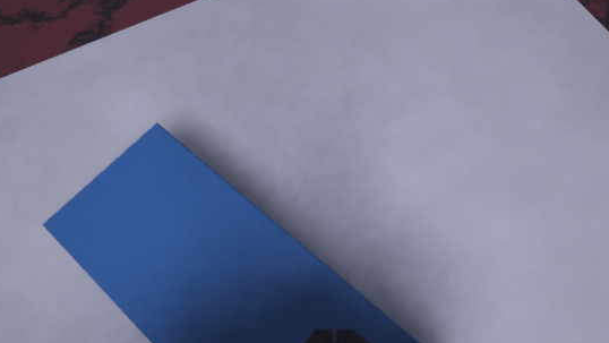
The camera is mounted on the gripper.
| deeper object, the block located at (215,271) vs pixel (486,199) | pixel (486,199) |
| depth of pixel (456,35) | 11.6 inches |
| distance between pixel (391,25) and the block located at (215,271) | 7.5 inches |
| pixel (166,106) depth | 11.2 inches |
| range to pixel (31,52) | 12.2 inches |
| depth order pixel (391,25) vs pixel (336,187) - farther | pixel (391,25) |
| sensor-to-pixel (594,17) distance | 11.6 inches |
